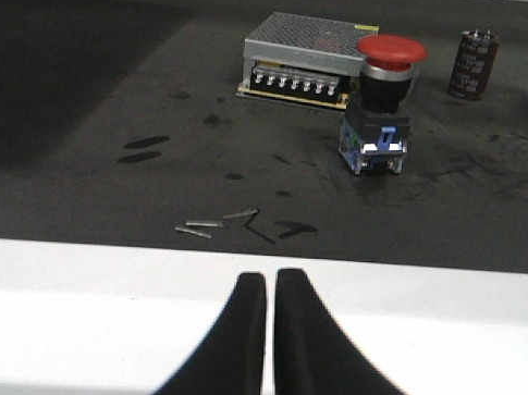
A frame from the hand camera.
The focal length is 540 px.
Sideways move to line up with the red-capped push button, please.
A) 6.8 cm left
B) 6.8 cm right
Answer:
B
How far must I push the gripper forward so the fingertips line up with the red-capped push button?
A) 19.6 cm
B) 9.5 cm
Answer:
A
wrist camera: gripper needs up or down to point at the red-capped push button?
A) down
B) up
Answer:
B
